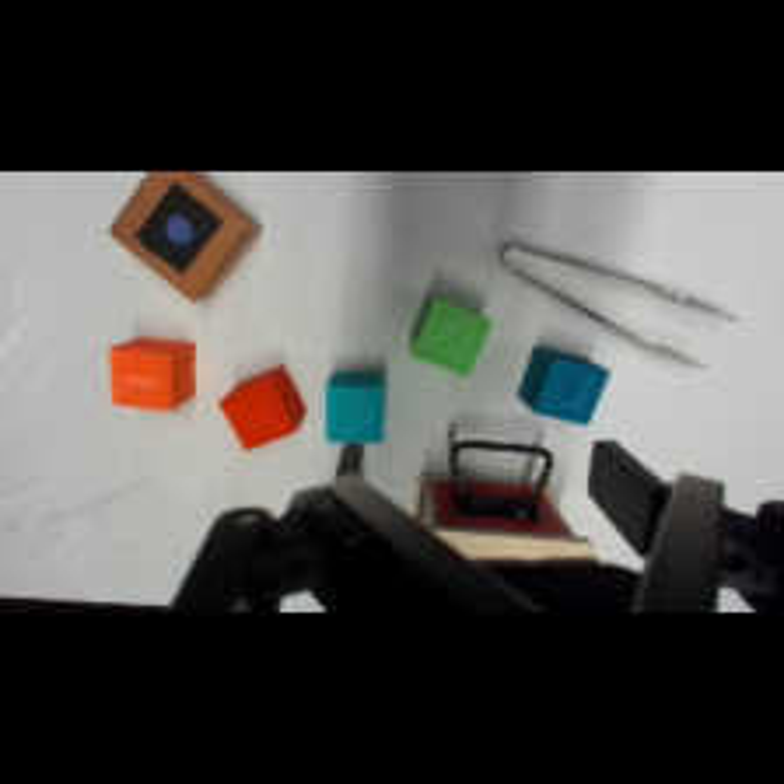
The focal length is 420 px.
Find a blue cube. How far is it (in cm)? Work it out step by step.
Position in the image: (561, 383)
Edges: (552, 415), (572, 355)
Span in pixels = sqrt((572 - 552)^2 + (415 - 355)^2) = 63 px
Actual span ≈ 5.8 cm
Distance from the camera = focal length * actual span / span in pixels = 420 * 5.8 / 63 = 38.7 cm
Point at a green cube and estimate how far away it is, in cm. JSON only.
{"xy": [449, 330], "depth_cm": 37.7}
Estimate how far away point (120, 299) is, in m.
0.411
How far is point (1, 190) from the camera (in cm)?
38.1
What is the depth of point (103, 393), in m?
0.439
